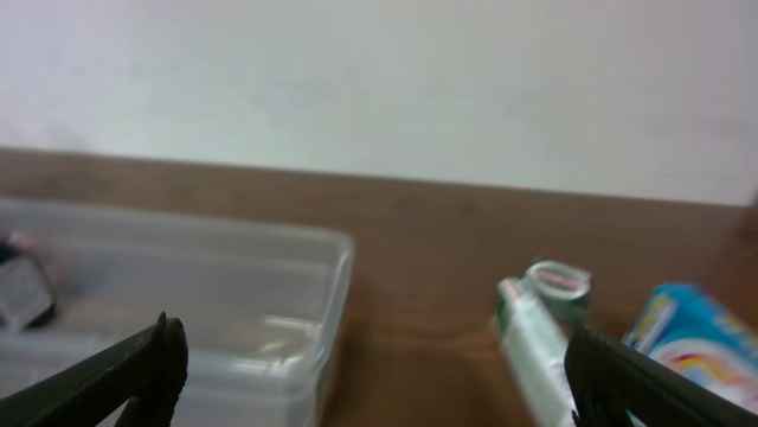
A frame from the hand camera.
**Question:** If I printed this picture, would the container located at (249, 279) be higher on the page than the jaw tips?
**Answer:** Yes.

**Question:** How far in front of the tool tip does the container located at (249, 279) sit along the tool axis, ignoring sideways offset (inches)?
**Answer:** 8.2 in.

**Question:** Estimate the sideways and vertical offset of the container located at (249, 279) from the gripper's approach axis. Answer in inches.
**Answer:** 4.4 in left; 4.8 in down.

